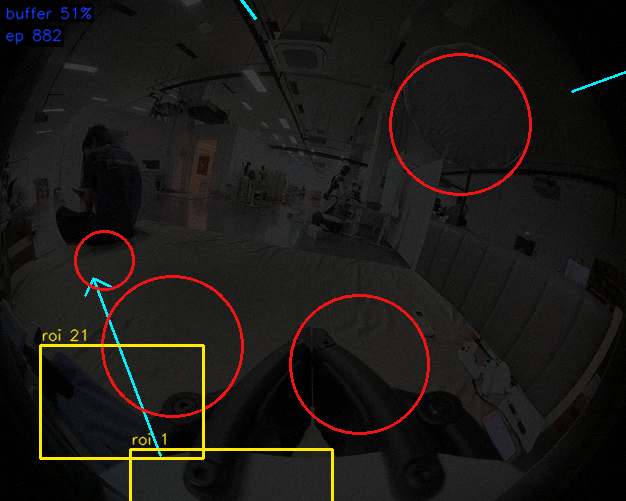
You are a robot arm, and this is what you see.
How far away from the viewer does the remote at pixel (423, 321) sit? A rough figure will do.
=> 21 in
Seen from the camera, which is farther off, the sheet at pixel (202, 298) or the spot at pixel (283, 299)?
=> the spot at pixel (283, 299)
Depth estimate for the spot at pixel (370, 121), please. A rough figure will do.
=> 222 in
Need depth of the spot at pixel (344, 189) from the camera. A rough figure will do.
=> 158 in
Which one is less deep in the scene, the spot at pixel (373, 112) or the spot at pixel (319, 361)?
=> the spot at pixel (319, 361)
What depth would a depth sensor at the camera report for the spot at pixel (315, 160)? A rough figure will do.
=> 262 in
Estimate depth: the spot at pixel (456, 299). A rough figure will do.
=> 26 in
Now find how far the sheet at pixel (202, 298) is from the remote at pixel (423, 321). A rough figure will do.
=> 28 in
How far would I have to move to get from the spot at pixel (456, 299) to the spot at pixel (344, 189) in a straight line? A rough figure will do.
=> 146 in
